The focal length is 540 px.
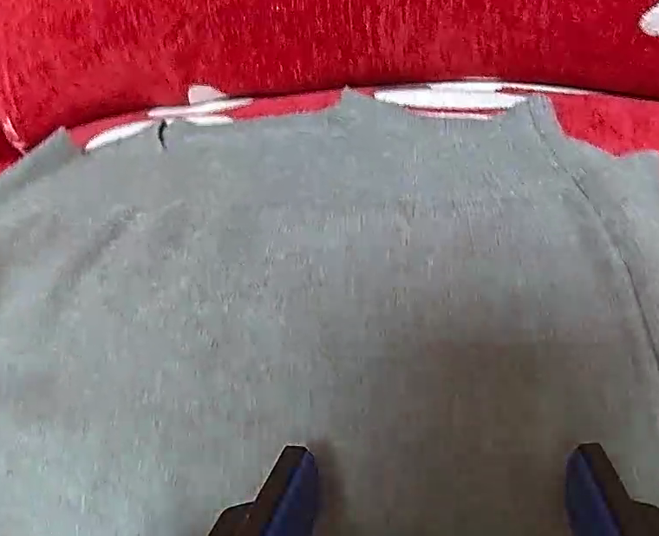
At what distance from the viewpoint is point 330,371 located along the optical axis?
0.492ft

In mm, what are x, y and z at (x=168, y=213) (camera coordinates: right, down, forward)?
(-74, -25, 236)

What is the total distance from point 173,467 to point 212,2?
28.6 centimetres

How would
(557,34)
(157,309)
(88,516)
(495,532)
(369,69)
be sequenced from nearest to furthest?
(495,532)
(88,516)
(157,309)
(557,34)
(369,69)

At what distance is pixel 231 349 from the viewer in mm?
164

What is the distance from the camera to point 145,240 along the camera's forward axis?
222 mm

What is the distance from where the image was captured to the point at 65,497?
0.139 metres

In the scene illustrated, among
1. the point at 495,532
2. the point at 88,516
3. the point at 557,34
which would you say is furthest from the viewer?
the point at 557,34

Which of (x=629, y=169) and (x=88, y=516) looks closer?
(x=88, y=516)

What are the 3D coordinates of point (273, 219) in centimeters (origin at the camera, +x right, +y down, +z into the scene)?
(-2.3, -1.9, 21.2)

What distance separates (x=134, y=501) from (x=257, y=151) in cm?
19.3

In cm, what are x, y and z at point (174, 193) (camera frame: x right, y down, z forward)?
(-7.7, -3.7, 25.4)

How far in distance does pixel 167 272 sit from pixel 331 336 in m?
0.077

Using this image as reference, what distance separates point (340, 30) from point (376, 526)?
284 mm

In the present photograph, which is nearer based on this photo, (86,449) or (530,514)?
(530,514)

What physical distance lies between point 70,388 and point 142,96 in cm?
29.3

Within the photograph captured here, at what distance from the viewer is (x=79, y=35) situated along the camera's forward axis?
1.158ft

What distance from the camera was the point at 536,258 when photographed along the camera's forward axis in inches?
6.46

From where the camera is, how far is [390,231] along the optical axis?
19.1 cm

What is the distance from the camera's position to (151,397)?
0.516ft

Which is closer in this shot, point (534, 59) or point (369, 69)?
point (534, 59)

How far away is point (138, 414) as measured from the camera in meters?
0.154
